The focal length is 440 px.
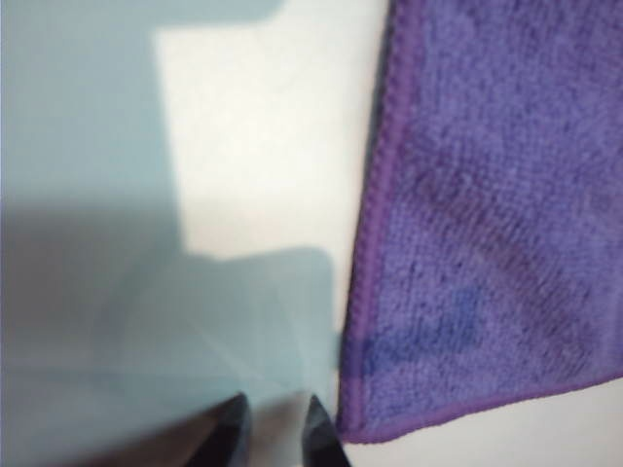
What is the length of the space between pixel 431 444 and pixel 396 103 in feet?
0.322

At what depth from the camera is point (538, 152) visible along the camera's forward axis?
0.303ft

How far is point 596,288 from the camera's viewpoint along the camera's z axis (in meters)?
0.116

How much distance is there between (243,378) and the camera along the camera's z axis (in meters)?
0.096

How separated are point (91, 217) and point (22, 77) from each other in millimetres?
23

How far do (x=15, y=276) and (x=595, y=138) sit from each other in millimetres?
116

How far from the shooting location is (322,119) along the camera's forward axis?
0.079 metres

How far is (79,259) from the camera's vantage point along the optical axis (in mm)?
76

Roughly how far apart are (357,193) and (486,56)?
34mm

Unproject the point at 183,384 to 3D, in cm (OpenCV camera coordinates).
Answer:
(-2.8, 3.1, 9.2)

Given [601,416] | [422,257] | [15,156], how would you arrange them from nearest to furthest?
[15,156] < [422,257] < [601,416]

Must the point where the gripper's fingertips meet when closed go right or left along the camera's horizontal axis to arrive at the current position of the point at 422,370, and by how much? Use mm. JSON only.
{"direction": "right", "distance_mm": 35}

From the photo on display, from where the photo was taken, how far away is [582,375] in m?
0.133

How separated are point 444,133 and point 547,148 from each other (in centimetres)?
2.6

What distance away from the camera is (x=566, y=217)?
101mm

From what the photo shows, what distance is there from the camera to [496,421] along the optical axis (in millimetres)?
133

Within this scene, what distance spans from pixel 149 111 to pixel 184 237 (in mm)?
22

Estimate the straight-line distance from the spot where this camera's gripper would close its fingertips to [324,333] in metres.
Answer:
0.019

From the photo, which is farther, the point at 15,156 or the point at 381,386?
the point at 381,386

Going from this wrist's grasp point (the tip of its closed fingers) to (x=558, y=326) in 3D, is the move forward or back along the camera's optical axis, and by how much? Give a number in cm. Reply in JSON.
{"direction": "forward", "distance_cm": 2.3}

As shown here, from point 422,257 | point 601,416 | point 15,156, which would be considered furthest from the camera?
point 601,416

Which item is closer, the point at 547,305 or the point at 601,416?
the point at 547,305

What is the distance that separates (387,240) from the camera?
9.3 cm

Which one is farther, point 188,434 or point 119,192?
point 188,434

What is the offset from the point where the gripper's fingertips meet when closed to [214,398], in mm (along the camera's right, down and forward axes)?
(-13, -2, 1)

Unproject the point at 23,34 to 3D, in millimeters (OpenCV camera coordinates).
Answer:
(-42, -28, 62)

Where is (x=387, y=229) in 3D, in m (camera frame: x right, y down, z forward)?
(0.014, -0.001, 0.093)
